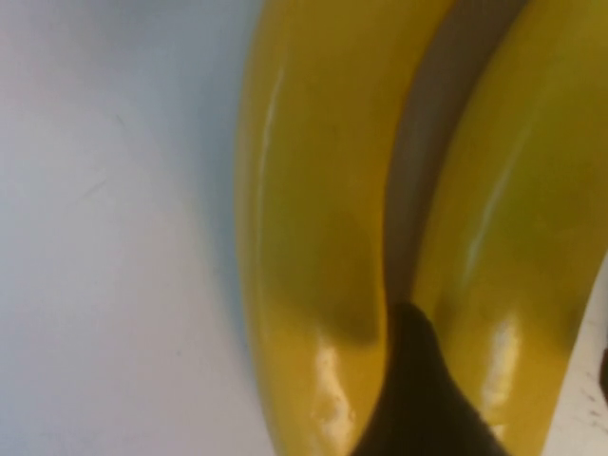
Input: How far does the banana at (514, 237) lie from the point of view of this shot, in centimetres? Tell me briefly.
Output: Looks like 12.3 cm.
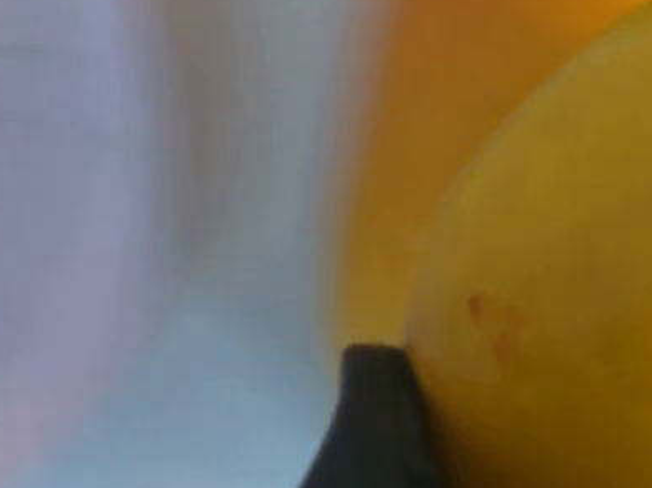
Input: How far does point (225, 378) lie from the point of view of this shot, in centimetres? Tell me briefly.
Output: Looks like 18.9 cm.
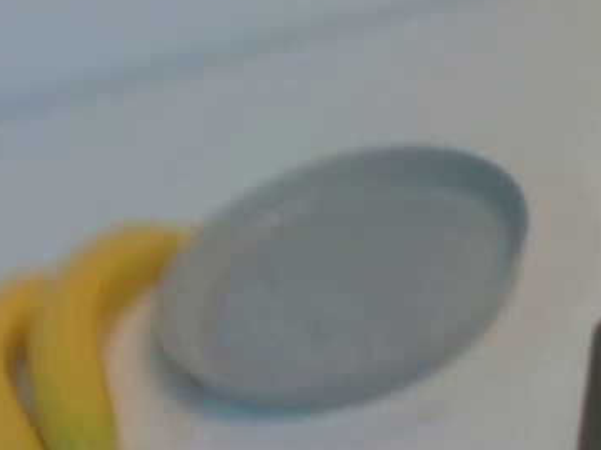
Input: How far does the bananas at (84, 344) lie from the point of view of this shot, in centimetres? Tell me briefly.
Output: Looks like 37.9 cm.
